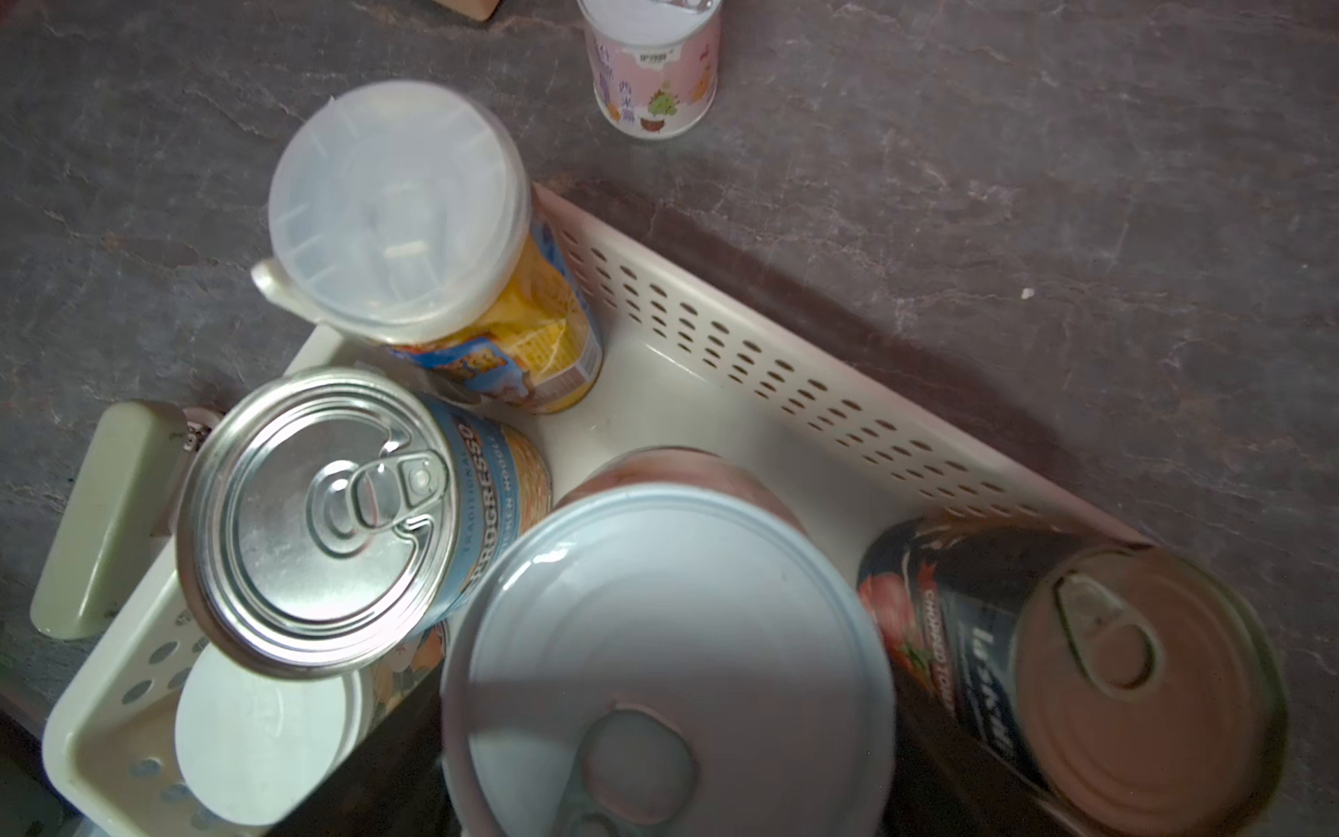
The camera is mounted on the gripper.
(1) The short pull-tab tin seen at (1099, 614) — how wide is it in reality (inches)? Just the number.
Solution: 0.8
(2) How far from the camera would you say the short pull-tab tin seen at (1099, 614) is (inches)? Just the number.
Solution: 5.2
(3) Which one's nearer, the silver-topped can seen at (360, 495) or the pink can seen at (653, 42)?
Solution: silver-topped can
